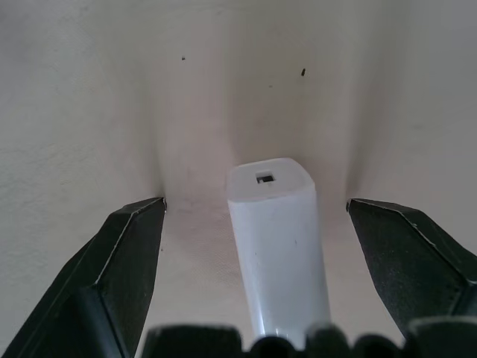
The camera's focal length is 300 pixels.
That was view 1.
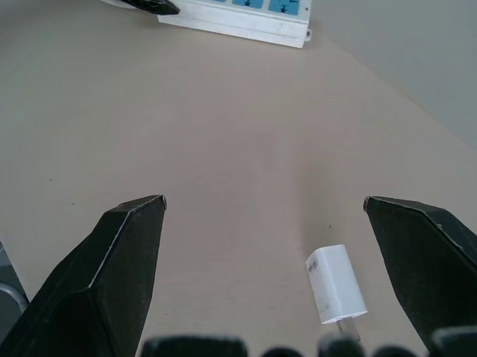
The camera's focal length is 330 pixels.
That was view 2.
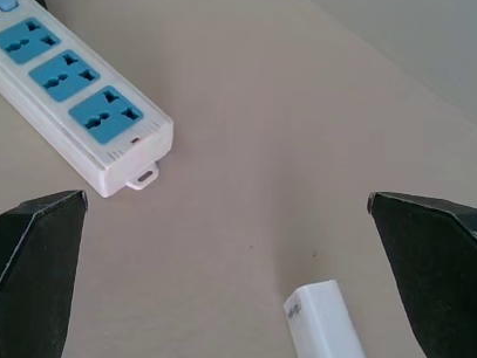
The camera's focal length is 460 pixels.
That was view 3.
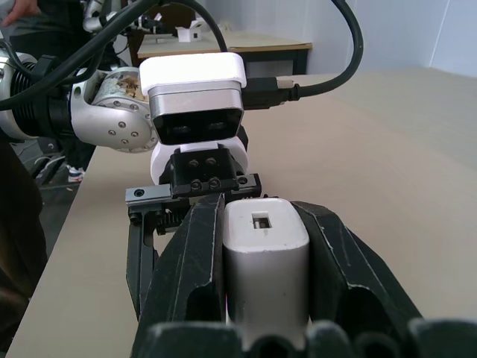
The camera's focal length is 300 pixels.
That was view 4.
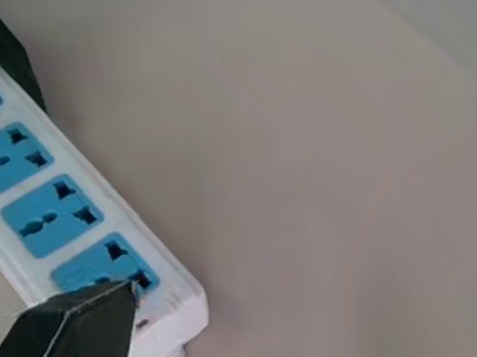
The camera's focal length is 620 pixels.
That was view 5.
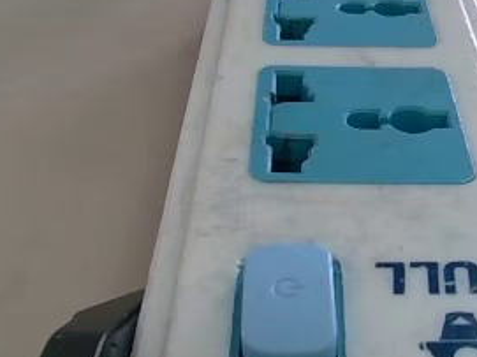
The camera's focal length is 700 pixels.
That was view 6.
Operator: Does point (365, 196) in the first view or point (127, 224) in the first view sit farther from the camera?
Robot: Point (365, 196) in the first view.
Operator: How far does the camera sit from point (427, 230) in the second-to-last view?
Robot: 29.4 centimeters.
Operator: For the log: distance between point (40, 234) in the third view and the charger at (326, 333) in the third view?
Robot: 16.9 centimeters.
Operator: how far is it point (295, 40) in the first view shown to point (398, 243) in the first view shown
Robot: 6.3 centimeters.
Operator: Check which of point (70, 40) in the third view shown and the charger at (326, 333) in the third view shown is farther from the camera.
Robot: Point (70, 40) in the third view shown.
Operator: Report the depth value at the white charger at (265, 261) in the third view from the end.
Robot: 7.0 centimeters.
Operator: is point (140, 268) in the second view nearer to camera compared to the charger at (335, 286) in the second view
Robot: Yes.
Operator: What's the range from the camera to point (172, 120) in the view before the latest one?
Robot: 33.2 centimeters.
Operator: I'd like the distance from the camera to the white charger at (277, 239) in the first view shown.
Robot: 7.7 centimeters.
